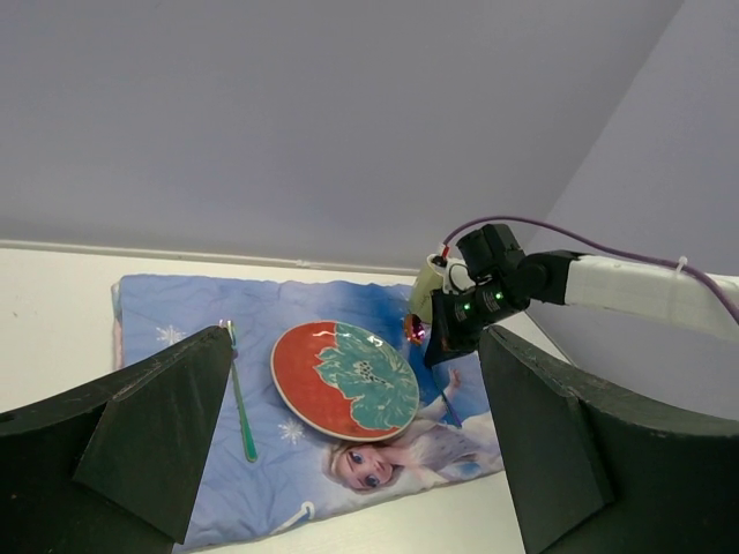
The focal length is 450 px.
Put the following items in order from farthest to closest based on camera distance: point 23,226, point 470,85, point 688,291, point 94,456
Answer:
point 470,85, point 23,226, point 688,291, point 94,456

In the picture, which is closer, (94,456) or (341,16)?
(94,456)

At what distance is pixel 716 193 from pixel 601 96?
0.283 m

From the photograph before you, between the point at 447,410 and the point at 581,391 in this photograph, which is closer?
the point at 581,391

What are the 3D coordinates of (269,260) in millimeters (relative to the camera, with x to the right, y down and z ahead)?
(-187, -43, 822)

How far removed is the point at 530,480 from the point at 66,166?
2.351 ft

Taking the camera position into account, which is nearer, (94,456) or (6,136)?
(94,456)

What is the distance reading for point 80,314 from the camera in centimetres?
56.8

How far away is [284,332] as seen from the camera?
25.54 inches

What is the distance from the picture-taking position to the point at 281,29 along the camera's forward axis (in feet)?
1.987

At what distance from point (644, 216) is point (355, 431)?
0.690 metres

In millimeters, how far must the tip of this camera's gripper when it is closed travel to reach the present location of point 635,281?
416

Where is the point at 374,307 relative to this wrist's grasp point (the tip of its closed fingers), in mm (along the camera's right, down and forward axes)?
(9, 26, 651)

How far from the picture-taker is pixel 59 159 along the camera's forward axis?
606 mm

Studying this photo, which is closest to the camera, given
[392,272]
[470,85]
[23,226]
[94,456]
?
[94,456]

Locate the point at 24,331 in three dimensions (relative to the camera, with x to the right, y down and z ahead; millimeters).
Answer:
(-405, 56, 519)

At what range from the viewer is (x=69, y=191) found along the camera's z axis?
637mm

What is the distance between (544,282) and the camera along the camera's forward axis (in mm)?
525

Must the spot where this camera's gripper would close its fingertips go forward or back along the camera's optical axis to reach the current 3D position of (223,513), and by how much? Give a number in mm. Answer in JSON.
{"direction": "forward", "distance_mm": 274}

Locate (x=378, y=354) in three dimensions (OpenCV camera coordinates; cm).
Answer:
(0.8, 10.9, 69.3)

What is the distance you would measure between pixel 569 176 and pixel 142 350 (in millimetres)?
900

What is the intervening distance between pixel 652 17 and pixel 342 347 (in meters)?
0.807

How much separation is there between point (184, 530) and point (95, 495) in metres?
0.045

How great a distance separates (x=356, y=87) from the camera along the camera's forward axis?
0.695m

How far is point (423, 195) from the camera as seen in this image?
2.883ft

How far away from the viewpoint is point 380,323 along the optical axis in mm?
767

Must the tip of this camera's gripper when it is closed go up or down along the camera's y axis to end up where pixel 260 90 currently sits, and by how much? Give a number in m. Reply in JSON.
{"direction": "up", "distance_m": 0.294}
